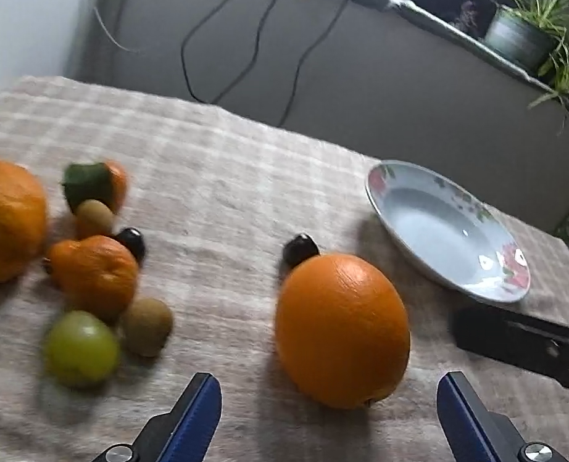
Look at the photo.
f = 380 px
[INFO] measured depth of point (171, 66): 0.598 m.
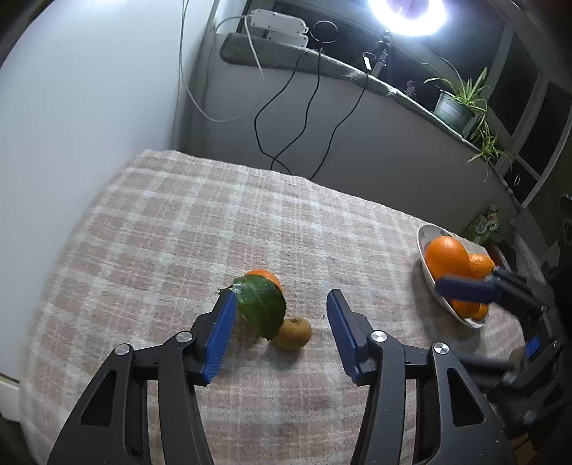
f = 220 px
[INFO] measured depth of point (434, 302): 0.229 m.
